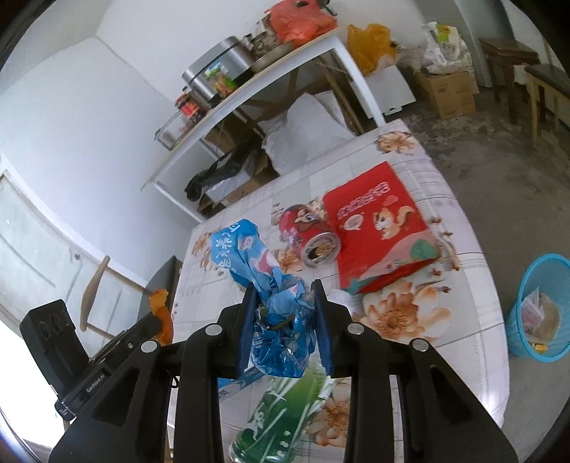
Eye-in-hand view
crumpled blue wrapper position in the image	(278, 331)
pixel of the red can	(314, 234)
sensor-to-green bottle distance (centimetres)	16
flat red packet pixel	(377, 228)
